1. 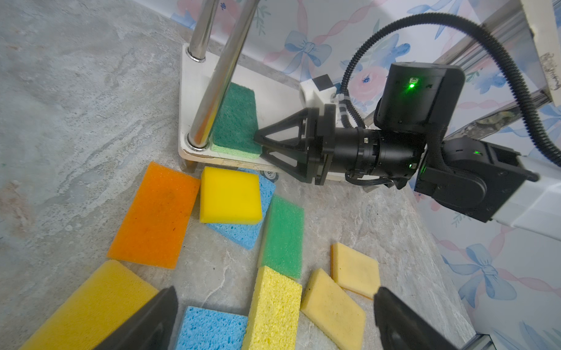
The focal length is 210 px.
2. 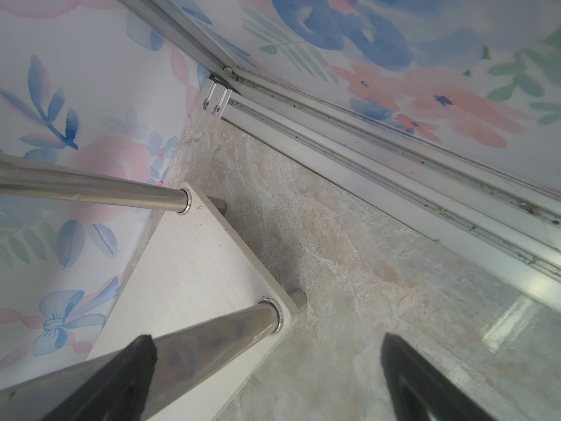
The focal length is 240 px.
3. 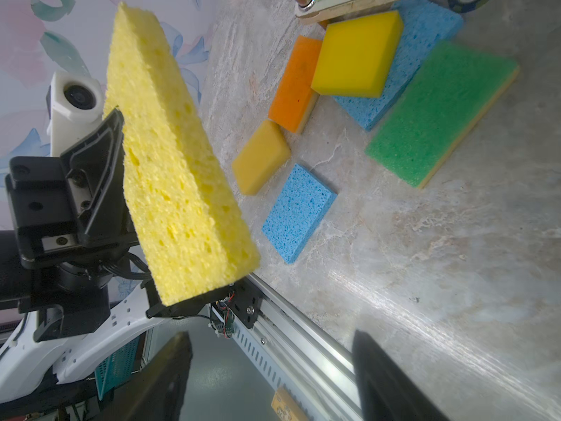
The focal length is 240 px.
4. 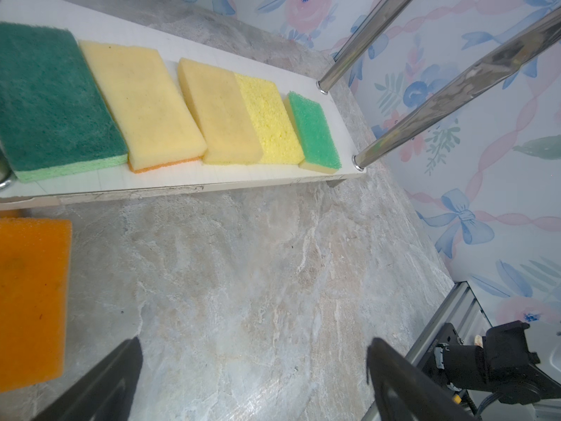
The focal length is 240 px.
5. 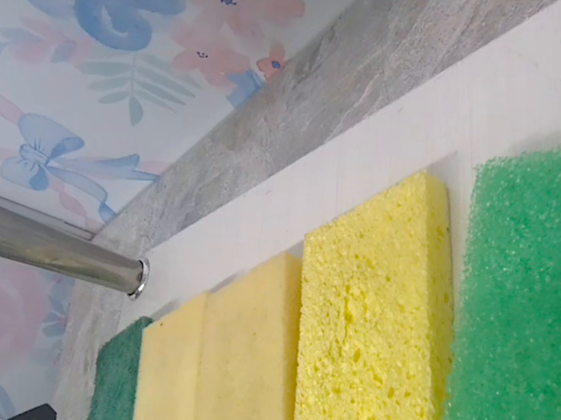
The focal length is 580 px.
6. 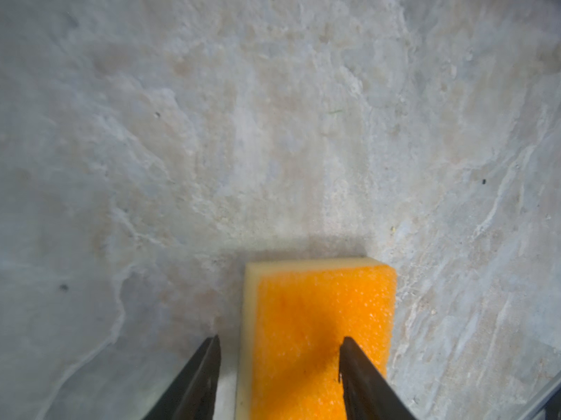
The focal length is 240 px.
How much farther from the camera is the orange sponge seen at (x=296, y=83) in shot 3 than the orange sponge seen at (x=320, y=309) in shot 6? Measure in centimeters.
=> 26
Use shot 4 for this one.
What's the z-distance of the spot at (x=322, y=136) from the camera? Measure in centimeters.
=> 37
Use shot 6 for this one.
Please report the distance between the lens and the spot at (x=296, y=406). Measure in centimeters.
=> 9
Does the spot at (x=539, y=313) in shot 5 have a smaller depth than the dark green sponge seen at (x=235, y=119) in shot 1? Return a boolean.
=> True
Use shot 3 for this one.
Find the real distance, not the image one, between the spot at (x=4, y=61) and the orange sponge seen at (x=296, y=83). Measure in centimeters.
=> 49
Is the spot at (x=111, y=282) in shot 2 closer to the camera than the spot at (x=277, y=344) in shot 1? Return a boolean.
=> False
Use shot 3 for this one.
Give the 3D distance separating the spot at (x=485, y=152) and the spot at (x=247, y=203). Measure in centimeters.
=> 34
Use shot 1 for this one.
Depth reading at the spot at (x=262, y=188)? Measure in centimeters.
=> 36
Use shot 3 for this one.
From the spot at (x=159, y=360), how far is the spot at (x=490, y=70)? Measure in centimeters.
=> 30
